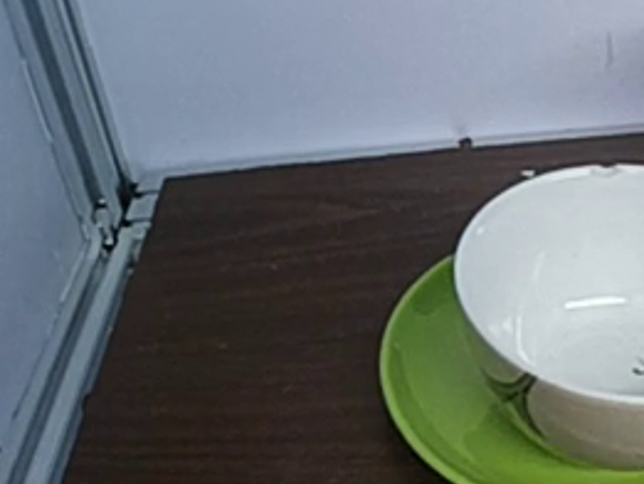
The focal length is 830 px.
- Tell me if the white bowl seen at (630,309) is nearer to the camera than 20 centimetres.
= no
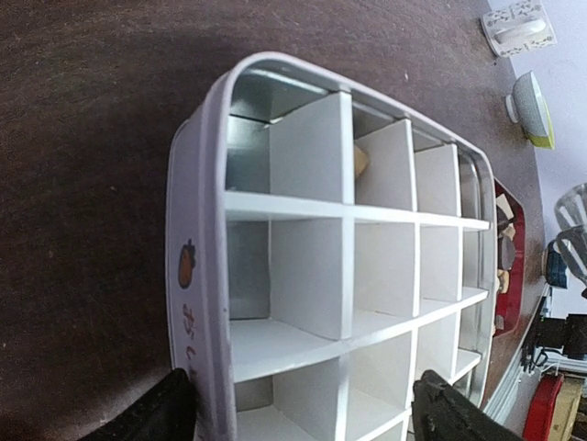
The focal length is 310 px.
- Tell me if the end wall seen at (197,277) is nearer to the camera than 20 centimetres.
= yes
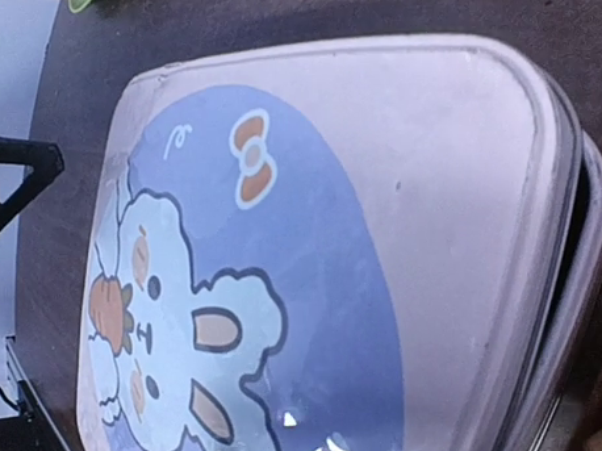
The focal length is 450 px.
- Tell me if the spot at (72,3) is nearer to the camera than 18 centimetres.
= no
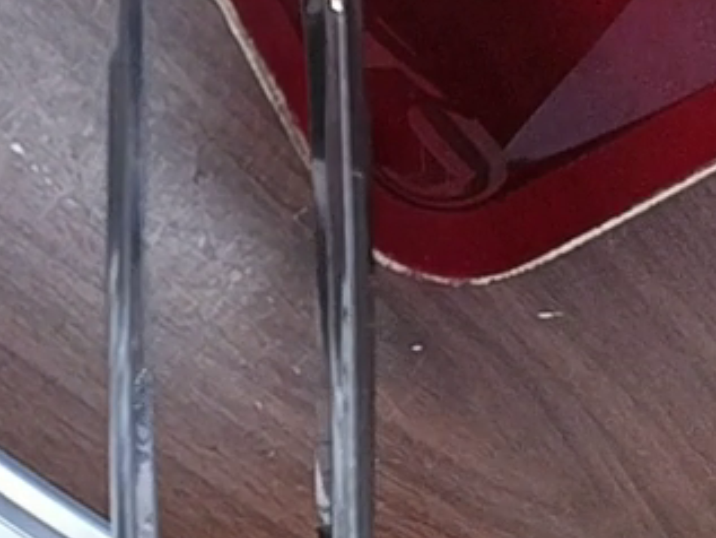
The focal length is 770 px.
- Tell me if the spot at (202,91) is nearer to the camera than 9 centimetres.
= no
